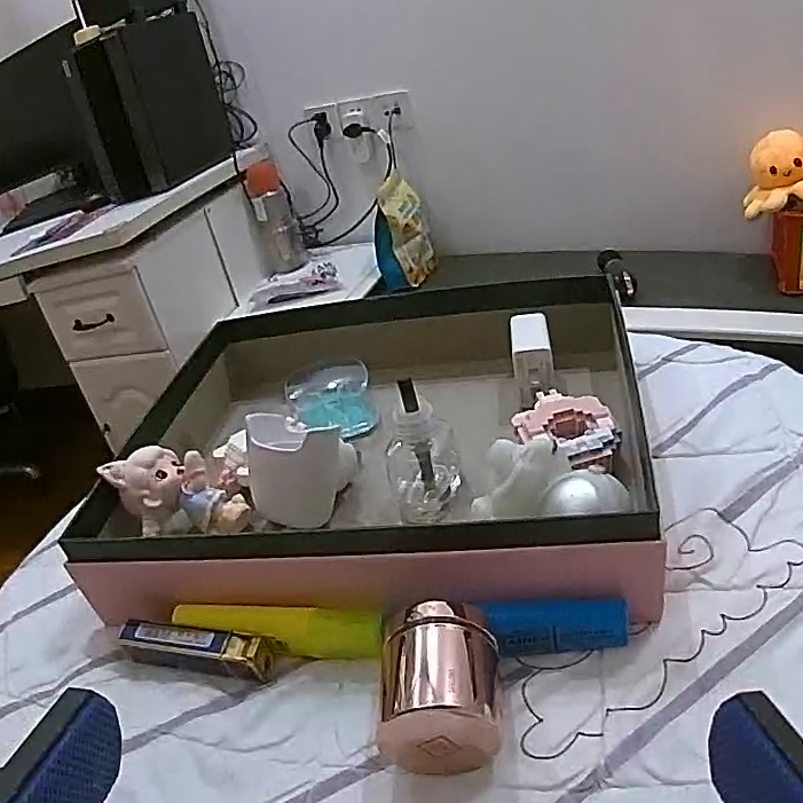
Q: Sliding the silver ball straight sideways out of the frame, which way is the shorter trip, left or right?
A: right
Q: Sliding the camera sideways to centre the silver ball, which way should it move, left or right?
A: right
